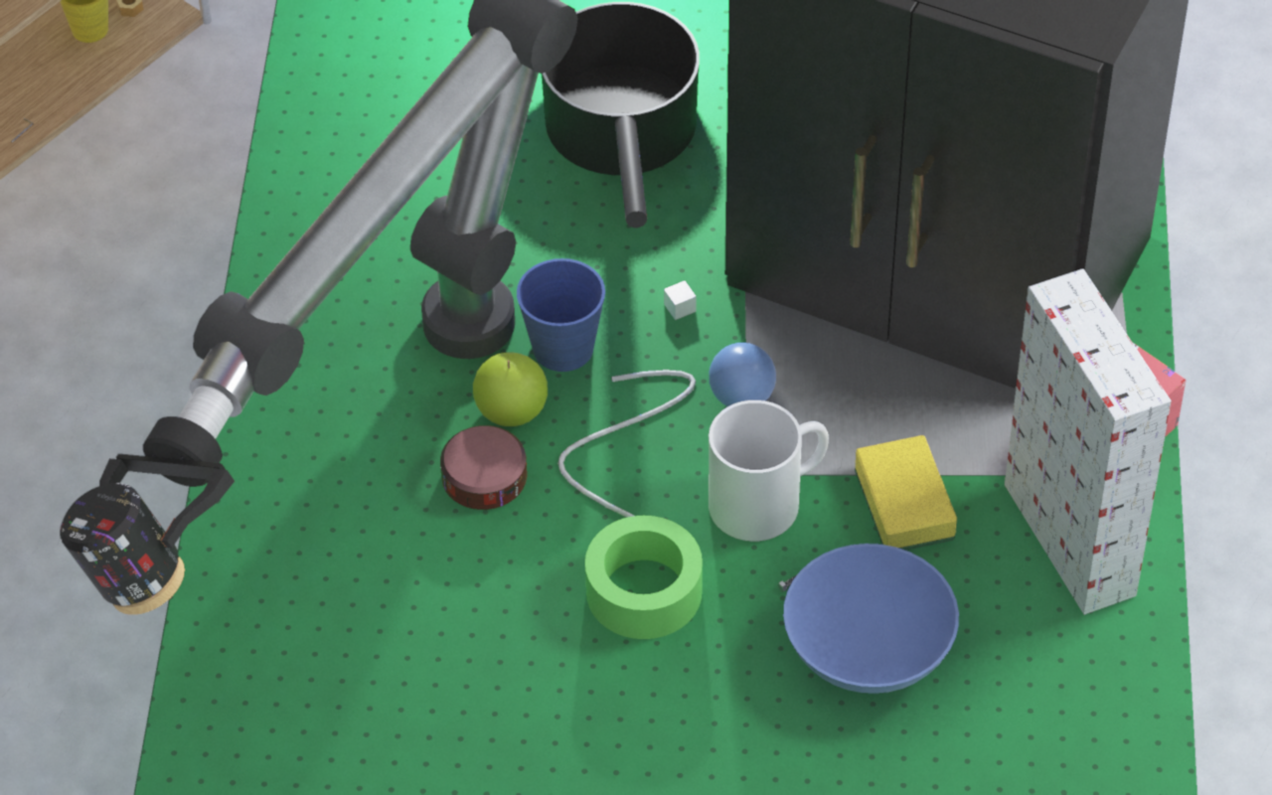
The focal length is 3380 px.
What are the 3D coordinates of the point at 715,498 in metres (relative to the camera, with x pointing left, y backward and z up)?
(-0.078, -3.287, -0.098)

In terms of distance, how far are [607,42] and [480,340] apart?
43.5 cm

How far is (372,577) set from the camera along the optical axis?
10.780 feet

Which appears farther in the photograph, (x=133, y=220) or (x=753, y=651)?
(x=133, y=220)

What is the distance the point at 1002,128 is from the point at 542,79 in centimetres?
63.5

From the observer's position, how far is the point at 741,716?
10.431 ft

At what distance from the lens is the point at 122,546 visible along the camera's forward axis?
306.5 cm

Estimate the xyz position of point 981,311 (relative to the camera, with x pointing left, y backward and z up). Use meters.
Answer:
(-0.343, -3.356, 0.085)

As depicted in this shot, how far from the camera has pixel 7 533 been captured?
413.4cm

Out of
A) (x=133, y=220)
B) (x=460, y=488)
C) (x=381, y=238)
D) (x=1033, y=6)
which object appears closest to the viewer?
(x=1033, y=6)

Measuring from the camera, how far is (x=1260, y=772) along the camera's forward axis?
3.897 meters

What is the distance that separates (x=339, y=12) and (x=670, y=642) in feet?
3.063

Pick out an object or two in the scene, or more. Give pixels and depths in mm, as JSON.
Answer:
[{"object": "mug", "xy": [757, 468], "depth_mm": 3355}, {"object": "block", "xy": [680, 300], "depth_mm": 3473}]

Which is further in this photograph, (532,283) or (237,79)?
(237,79)

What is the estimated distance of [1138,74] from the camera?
10.402ft

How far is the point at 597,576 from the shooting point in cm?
322.4

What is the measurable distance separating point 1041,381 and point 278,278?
73.3 cm

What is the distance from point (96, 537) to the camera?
306.2 centimetres
